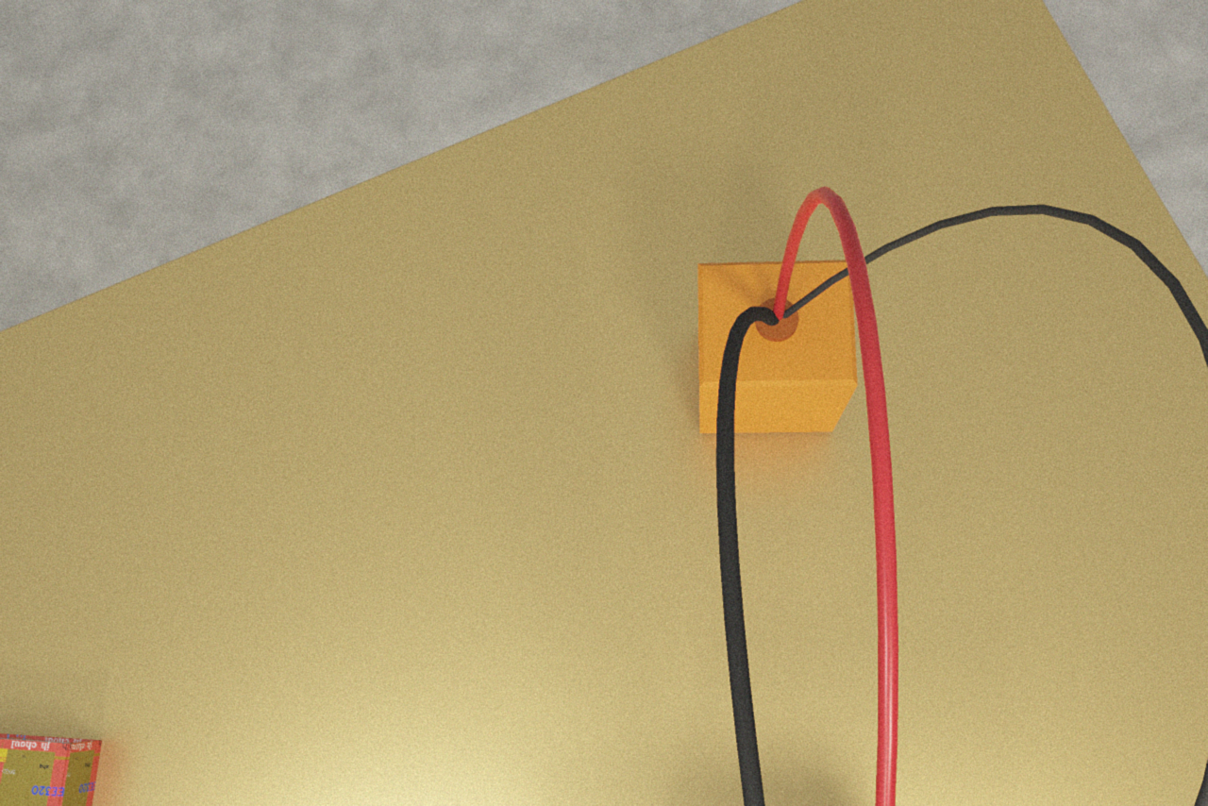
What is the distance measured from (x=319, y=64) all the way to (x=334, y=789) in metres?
1.332

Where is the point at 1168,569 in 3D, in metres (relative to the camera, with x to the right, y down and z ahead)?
(0.266, 0.078, 0.515)

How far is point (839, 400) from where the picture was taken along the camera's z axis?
480 millimetres

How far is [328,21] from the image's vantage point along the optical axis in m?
1.643

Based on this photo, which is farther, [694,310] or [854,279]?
[694,310]

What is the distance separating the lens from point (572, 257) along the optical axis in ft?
1.897

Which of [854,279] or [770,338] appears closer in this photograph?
[854,279]

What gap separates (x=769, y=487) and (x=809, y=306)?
114 mm

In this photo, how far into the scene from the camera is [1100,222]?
0.308m

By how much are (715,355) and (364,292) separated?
217mm

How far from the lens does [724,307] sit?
46.5cm

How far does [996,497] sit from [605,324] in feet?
0.693

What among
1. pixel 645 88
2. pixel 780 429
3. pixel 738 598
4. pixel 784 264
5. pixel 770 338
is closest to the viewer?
pixel 738 598

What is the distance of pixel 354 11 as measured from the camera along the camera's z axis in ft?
5.391

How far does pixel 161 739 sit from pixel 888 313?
41.8 centimetres

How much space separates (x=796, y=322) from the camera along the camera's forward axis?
1.495ft

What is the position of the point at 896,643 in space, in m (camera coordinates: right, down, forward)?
(0.066, 0.054, 0.247)

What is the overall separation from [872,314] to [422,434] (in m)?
0.338

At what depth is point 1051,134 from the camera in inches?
22.50

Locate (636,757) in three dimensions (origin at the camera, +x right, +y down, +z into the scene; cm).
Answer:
(1.5, 16.7, 51.5)

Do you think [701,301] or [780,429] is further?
[780,429]

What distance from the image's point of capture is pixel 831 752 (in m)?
0.508

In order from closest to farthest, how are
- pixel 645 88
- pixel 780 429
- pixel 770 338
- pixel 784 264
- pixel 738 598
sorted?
pixel 738 598
pixel 784 264
pixel 770 338
pixel 780 429
pixel 645 88
